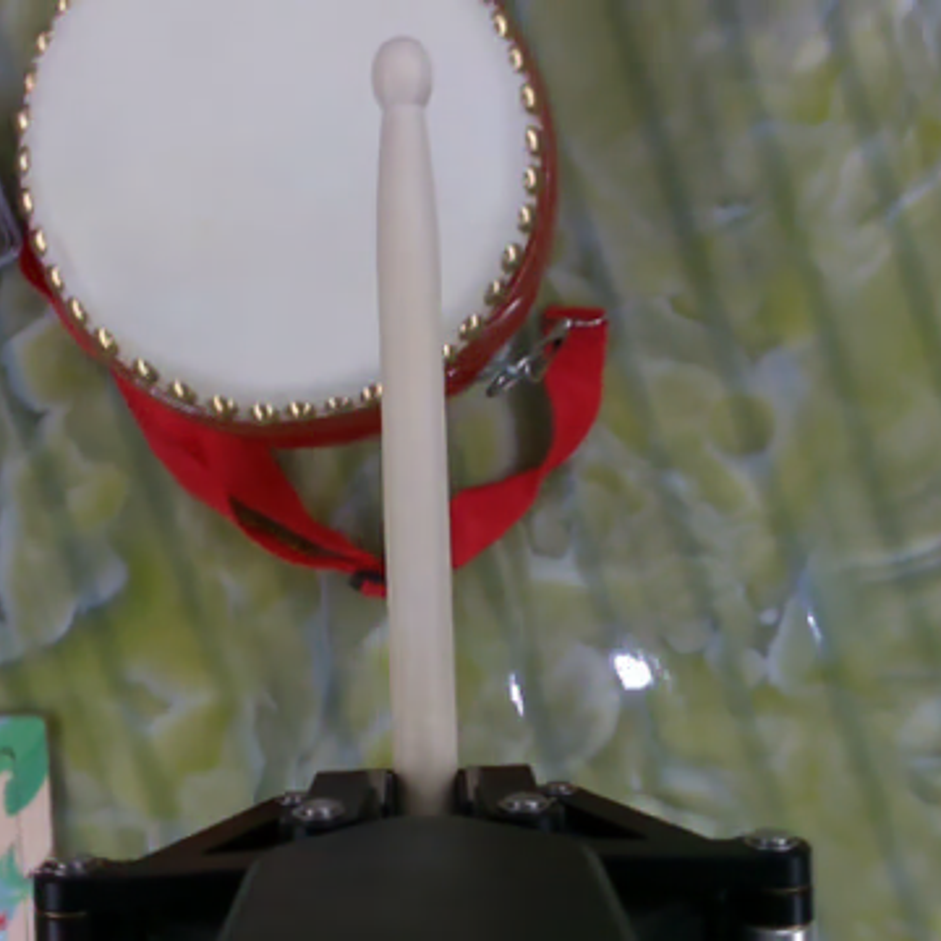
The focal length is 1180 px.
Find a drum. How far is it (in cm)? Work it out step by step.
Location: (202, 113)
Opposite edges: (27, 223), (550, 223)
Span in the image = 550 - 27 = 523 px
Physical span ≈ 16.7 cm
Distance from the camera = focal length · physical span / span in the image = 1180 · 16.7 / 523 = 37.7 cm
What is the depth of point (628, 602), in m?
0.49
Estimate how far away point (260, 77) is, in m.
0.37
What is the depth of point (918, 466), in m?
0.48
